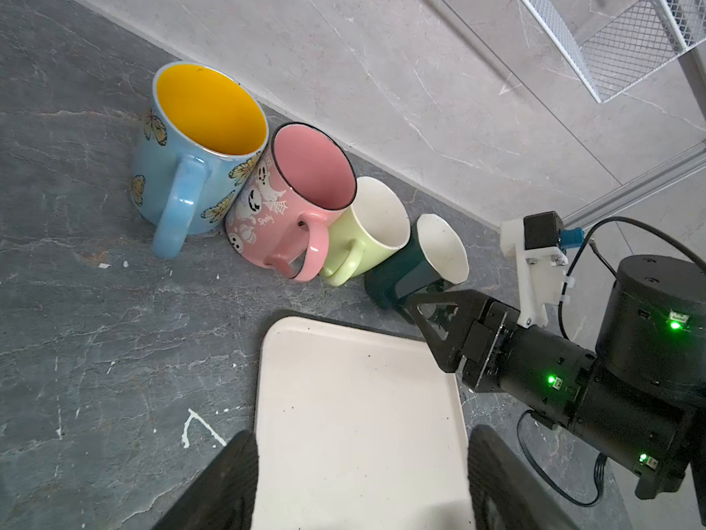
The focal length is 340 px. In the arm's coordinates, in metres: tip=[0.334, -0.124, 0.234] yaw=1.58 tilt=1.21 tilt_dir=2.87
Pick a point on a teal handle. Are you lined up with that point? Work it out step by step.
Teal handle: at (194, 171)
Where the gripper would land, going straight down: (171, 505)
Gap right in the image ≈ -0.064 m (measured parallel to the ground, though from here the point appears right of the landing spot)
Gap up in the image ≈ 0.172 m
Image right, in the arm's axes = (cos(yaw), sin(yaw)) = (cos(1.58), sin(1.58)) = (-0.009, 1.000)
Image up, in the arm's axes = (-sin(yaw), cos(yaw)) = (-1.000, -0.009)
Move = gap right × image right + gap up × image up = -0.064 × (-0.009, 1.000) + 0.172 × (-1.000, -0.009) = (-0.171, -0.066) m
New position = tip + move = (0.334, -0.124) + (-0.171, -0.066) = (0.163, -0.190) m
Distance to move = √((-0.171)² + (-0.066)²) = 0.183 m
Lined up (within 0.02 m)? 0.183 ≥ 0.02, so no
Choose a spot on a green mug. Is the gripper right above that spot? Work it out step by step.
Green mug: at (428, 266)
Where the gripper would land, going straight down: (171, 505)
Gap right in the image ≈ 0.163 m
Gap up in the image ≈ 0.191 m
Image right, in the arm's axes = (cos(yaw), sin(yaw)) = (cos(1.58), sin(1.58)) = (-0.009, 1.000)
Image up, in the arm's axes = (-sin(yaw), cos(yaw)) = (-1.000, -0.009)
Move = gap right × image right + gap up × image up = 0.163 × (-0.009, 1.000) + 0.191 × (-1.000, -0.009) = (-0.192, 0.161) m
New position = tip + move = (0.334, -0.124) + (-0.192, 0.161) = (0.142, 0.037) m
Distance to move = √((-0.192)² + 0.161²) = 0.251 m
Lined up (within 0.02 m)? 0.251 ≥ 0.02, so no
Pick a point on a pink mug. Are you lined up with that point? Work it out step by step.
Pink mug: at (289, 209)
Where the gripper would land, going straight down: (171, 505)
Gap right in the image ≈ 0.010 m
Gap up in the image ≈ 0.184 m
Image right, in the arm's axes = (cos(yaw), sin(yaw)) = (cos(1.58), sin(1.58)) = (-0.009, 1.000)
Image up, in the arm's axes = (-sin(yaw), cos(yaw)) = (-1.000, -0.009)
Move = gap right × image right + gap up × image up = 0.010 × (-0.009, 1.000) + 0.184 × (-1.000, -0.009) = (-0.184, 0.008) m
New position = tip + move = (0.334, -0.124) + (-0.184, 0.008) = (0.150, -0.116) m
Distance to move = √((-0.184)² + 0.008²) = 0.184 m
Lined up (within 0.02 m)? 0.184 ≥ 0.02, so no
